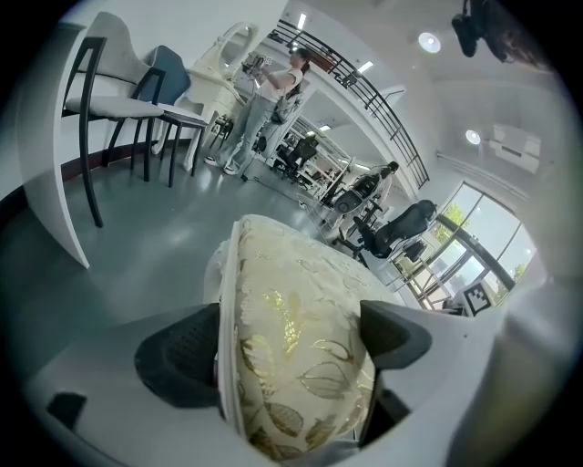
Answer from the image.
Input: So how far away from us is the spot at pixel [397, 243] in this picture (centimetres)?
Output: 133.3 cm
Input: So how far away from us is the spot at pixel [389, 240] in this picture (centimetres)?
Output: 133.4 cm
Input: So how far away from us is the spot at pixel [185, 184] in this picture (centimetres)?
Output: 82.4 cm
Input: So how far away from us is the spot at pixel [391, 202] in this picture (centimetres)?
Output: 504.3 cm
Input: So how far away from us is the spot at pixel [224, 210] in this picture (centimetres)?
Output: 91.0 cm
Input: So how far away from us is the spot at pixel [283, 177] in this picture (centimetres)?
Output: 323.5 cm
